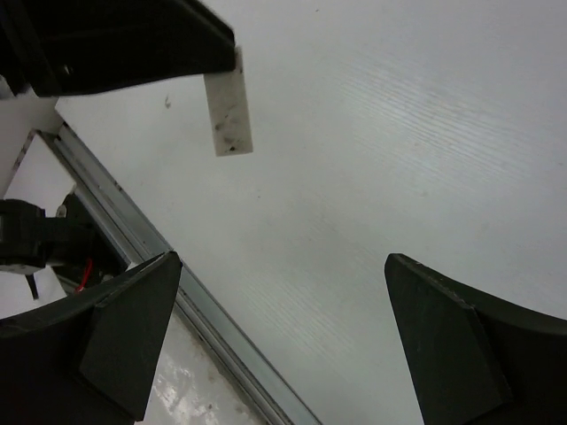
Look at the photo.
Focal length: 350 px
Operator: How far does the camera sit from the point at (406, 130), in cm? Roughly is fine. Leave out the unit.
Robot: 32
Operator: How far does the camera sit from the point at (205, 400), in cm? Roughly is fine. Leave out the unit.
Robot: 38
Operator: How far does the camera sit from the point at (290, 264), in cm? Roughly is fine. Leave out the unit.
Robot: 35
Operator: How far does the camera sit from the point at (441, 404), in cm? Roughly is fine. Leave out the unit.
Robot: 10
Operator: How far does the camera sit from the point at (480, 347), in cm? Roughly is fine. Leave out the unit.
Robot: 8
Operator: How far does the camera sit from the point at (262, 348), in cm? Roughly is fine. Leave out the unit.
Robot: 35
